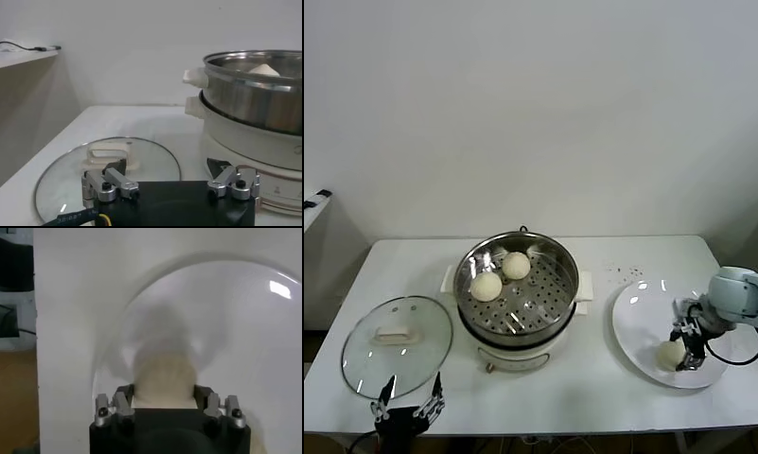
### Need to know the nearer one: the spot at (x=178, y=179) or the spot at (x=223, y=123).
The spot at (x=223, y=123).

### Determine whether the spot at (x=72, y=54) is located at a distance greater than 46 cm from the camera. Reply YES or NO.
YES.

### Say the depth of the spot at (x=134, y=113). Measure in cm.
Roughly 70.8 cm.

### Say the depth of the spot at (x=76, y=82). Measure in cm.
Roughly 77.3 cm.

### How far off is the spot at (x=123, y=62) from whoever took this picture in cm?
Roughly 72.2 cm.

